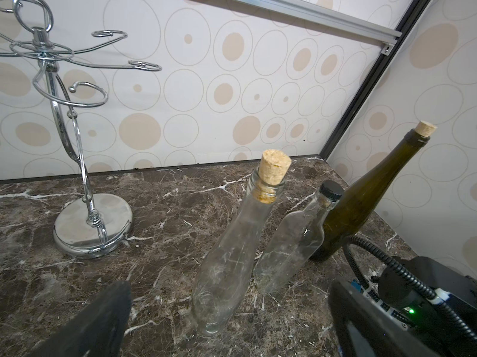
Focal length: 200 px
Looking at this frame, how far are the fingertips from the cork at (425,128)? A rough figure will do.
About 37 centimetres from the cork at (425,128).
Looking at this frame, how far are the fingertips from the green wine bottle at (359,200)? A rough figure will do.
About 38 centimetres from the green wine bottle at (359,200).
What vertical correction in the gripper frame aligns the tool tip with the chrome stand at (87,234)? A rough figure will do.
The TCP, moving up or down in the end effector's frame to center on the chrome stand at (87,234), needs to go 19 centimetres down.
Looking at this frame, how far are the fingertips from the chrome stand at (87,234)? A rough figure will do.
About 42 centimetres from the chrome stand at (87,234).
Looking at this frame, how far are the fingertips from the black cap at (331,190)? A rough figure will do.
About 21 centimetres from the black cap at (331,190).
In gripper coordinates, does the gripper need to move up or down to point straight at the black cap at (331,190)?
In the end effector's frame, the vertical direction toward the black cap at (331,190) is down.
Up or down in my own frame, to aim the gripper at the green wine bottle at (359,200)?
To aim directly at the green wine bottle at (359,200), the end effector must shift, in its own frame, down.
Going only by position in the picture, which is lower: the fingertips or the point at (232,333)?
In the picture, the point at (232,333) appears lower than the fingertips.
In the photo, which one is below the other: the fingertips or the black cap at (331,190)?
The fingertips appear below the black cap at (331,190) in the photo.
